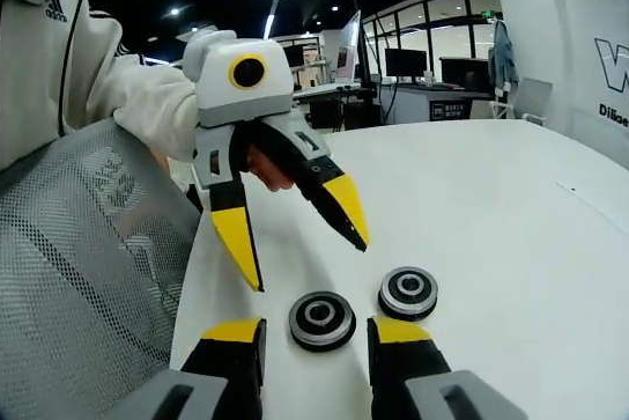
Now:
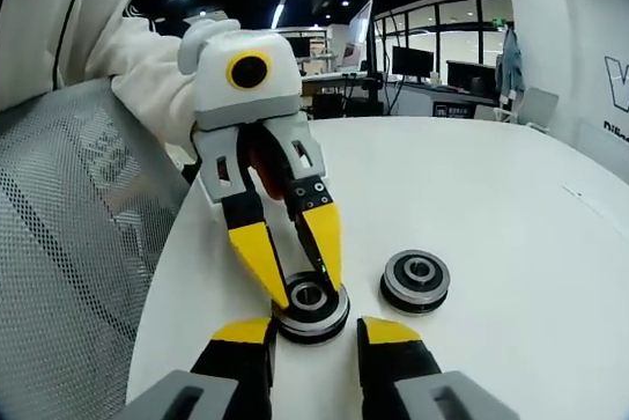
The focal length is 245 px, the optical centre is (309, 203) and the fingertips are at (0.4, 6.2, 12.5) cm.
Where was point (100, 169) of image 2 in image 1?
[107, 195]
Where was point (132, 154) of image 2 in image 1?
[138, 180]
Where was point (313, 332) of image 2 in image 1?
[324, 342]
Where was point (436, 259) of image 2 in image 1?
[426, 274]
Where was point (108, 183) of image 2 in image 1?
[116, 208]
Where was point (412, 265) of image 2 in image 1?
[403, 281]
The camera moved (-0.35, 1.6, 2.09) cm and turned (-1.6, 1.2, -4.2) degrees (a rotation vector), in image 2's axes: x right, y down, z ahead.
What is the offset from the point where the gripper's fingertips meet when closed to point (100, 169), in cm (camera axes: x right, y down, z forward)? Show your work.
In image 1: (107, 195)
Lens distortion: too large to triangulate
Depth by eye: about 17.3 cm
Right of the camera: about -20.5 cm
Down from the camera: about -3.4 cm
From the fingertips = (right, down, depth) - fingertips = (-20.5, -3.4, 17.3) - (0.4, 6.2, 12.5) = (-20.9, -9.6, 4.8) cm
Between the fingers? no
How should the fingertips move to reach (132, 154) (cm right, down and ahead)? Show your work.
In image 1: (138, 180)
Lens distortion: too large to triangulate
Depth by eye: about 22.3 cm
Right of the camera: about -20.3 cm
Down from the camera: about -5.6 cm
From the fingertips = (right, down, depth) - fingertips = (-20.3, -5.6, 22.3) - (0.4, 6.2, 12.5) = (-20.7, -11.8, 9.8) cm
Between the fingers? no
